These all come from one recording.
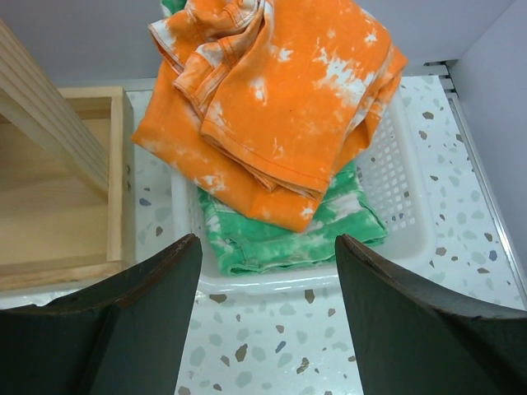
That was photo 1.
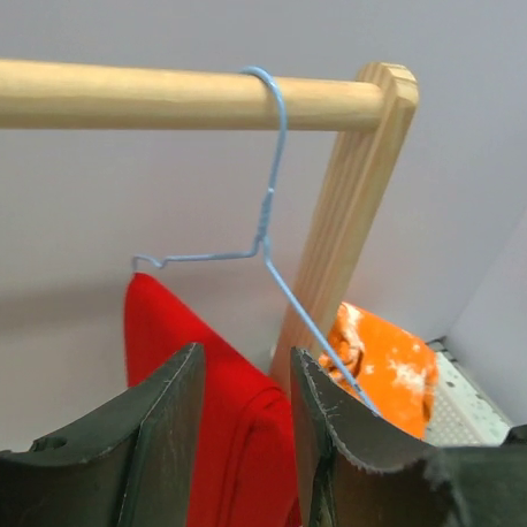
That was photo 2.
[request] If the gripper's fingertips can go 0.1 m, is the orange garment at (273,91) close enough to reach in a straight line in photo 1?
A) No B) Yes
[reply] A
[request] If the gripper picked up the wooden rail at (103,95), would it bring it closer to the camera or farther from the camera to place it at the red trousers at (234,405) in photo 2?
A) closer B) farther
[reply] B
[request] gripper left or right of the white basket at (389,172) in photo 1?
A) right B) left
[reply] B
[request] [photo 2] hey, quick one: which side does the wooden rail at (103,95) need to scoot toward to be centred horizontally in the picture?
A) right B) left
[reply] A
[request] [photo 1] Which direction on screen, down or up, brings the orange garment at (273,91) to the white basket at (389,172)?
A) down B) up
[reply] A
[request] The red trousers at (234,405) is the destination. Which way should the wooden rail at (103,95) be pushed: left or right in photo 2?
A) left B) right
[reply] B
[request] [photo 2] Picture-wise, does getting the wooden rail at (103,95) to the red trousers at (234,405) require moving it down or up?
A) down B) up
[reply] A
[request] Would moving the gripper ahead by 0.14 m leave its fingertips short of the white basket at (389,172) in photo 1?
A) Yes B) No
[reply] A
